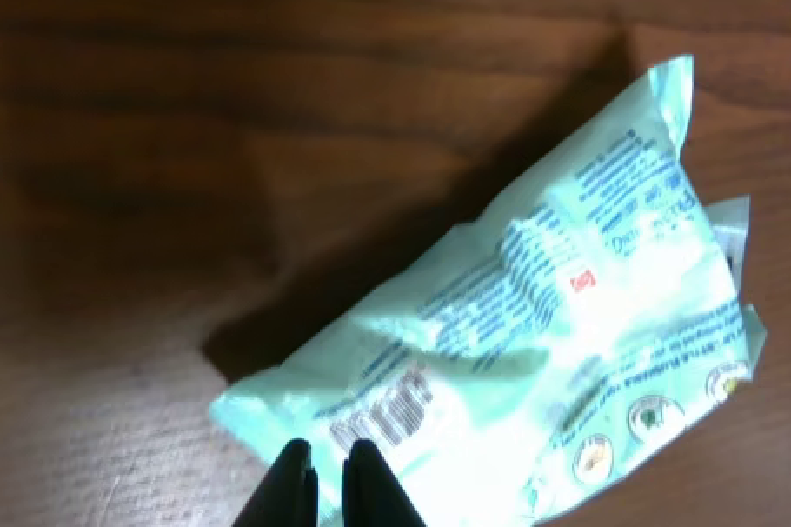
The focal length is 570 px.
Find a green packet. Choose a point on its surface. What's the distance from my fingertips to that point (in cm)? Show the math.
Where the fingertips would meet: at (317, 470), depth ~ 9.5 cm
Green packet: at (525, 362), depth ~ 12.6 cm
Forward = object depth - fingertip depth = 12.6 - 9.5 = 3.1 cm
Right of the fingertips ~ 4.6 cm
Down from the fingertips ~ -1.3 cm
Total distance = sqrt(forward**2 + right**2 + down**2) = sqrt(3.1**2 + 4.6**2 + (-1.3)**2) = 5.7 cm
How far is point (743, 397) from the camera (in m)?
0.18
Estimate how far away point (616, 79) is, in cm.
14.6
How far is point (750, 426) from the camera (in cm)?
18.3
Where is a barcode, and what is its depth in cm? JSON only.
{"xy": [383, 423], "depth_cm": 12.0}
